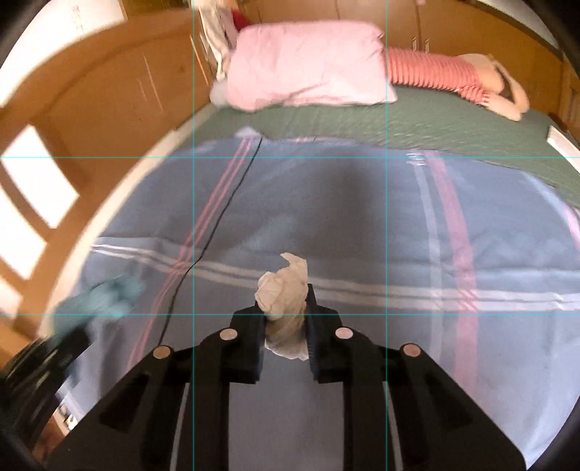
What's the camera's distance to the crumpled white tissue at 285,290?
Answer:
11.6 centimeters
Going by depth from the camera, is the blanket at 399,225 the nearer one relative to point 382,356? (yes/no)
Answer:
no
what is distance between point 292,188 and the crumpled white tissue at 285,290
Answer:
22.2 centimeters
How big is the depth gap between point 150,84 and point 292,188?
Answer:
13.9 centimeters
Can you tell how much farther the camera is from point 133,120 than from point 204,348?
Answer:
37.1 centimeters
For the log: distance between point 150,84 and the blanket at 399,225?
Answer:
72.3 centimeters
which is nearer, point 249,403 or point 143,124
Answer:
point 249,403
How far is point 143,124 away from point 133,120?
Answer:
4.1 centimeters
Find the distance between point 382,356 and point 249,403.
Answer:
15.4 centimeters
